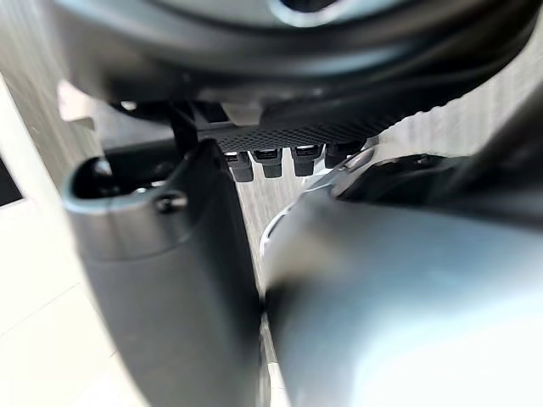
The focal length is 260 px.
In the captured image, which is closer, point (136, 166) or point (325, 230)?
point (136, 166)

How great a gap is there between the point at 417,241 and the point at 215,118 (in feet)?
0.190

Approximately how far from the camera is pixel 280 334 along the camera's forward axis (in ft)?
0.207

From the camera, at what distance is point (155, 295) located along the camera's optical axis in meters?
0.046

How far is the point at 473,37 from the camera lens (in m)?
0.047

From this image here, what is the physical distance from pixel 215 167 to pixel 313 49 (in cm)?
2.9

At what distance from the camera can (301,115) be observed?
2.78 inches

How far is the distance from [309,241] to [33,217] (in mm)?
1421

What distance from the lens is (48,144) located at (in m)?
1.039

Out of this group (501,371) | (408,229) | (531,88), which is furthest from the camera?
(531,88)

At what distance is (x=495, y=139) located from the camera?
6.6 cm

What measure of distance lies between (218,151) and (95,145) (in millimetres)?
1144

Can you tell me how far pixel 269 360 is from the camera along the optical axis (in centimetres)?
6.7

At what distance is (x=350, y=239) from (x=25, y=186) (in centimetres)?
142.6

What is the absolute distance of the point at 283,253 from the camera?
7.6 centimetres

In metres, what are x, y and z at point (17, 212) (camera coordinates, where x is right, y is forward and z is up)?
(-1.034, 1.004, -0.021)

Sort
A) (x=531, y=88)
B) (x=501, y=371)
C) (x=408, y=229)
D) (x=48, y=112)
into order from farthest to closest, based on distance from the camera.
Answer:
(x=48, y=112)
(x=531, y=88)
(x=408, y=229)
(x=501, y=371)

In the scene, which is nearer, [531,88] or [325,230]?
[325,230]

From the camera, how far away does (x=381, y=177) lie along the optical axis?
0.081 metres

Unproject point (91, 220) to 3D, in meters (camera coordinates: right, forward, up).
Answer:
(-0.029, 0.040, -0.002)

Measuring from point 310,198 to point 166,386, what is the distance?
2.51 inches

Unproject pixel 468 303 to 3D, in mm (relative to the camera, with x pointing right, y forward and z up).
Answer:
(34, 45, -17)

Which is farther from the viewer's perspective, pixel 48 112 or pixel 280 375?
pixel 48 112
